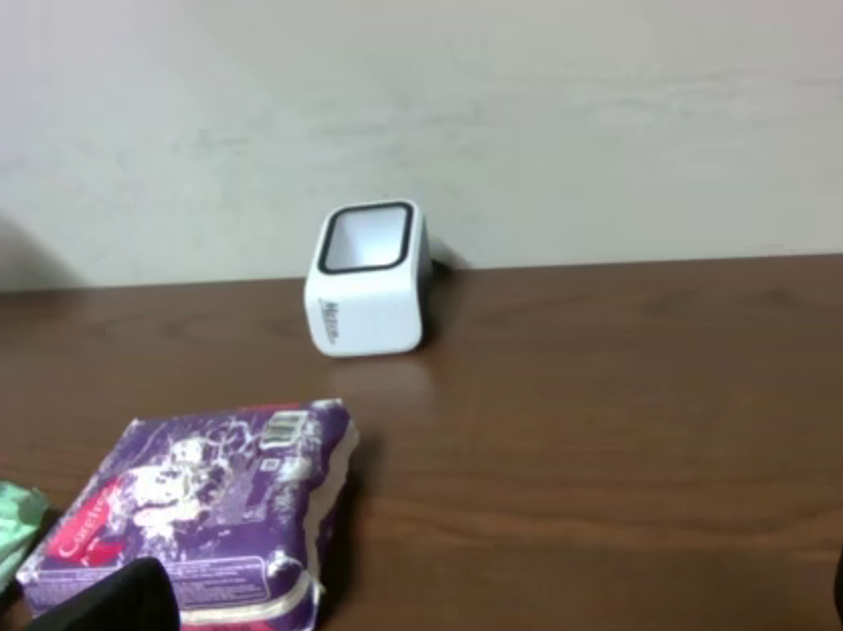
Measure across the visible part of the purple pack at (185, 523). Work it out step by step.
Physical size: about 12.6 cm
Edge pixels: (51, 530), (332, 517)
Size in the image = sqrt((332 - 51)^2 + (530 - 517)^2) = 281 px
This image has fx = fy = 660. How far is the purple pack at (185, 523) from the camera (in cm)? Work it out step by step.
Distance = focal length * physical size / size in the image = 660 * 12.6 / 281 = 29.6 cm
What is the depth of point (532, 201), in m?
0.59
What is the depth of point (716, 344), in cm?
46.5
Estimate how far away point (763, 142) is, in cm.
52.9
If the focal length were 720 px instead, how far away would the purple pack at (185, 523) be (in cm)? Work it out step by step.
Distance = focal length * physical size / size in the image = 720 * 12.6 / 281 = 32.3 cm
